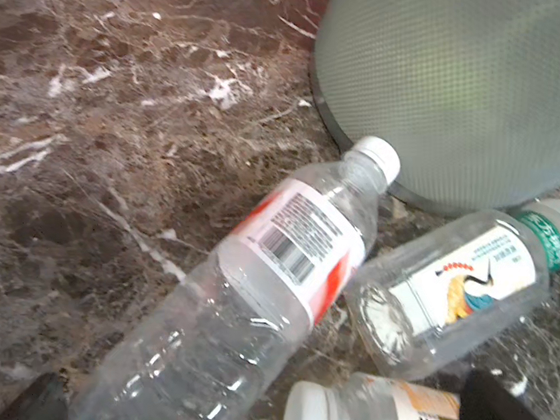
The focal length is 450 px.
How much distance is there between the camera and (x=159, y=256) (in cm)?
27.7

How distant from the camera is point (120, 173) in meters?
0.289

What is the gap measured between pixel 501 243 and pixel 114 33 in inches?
11.69

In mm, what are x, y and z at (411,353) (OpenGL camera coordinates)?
(68, -67, -252)

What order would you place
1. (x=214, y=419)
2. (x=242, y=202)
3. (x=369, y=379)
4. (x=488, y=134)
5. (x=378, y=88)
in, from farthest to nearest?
(x=242, y=202), (x=378, y=88), (x=488, y=134), (x=369, y=379), (x=214, y=419)

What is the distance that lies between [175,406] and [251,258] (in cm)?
6.7

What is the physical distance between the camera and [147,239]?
10.96 inches

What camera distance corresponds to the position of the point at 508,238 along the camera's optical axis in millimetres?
270

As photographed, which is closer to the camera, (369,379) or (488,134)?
(369,379)

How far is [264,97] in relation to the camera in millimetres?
340

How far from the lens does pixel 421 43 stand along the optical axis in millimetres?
238

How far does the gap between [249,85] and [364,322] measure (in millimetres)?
178

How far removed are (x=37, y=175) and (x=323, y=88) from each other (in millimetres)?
201

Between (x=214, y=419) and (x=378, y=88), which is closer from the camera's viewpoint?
(x=214, y=419)

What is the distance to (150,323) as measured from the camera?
0.210 metres

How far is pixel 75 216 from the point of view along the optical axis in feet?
0.892

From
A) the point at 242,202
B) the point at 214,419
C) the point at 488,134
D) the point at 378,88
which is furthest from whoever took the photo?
the point at 242,202

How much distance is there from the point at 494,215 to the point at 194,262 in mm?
181

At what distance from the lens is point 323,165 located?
267 mm

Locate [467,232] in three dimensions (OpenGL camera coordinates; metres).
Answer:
(0.107, -0.010, -0.268)

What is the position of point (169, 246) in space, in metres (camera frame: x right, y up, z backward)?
(-0.068, -0.019, -0.280)

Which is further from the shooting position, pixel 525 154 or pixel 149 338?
pixel 525 154

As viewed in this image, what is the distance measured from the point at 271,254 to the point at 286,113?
14.4 centimetres
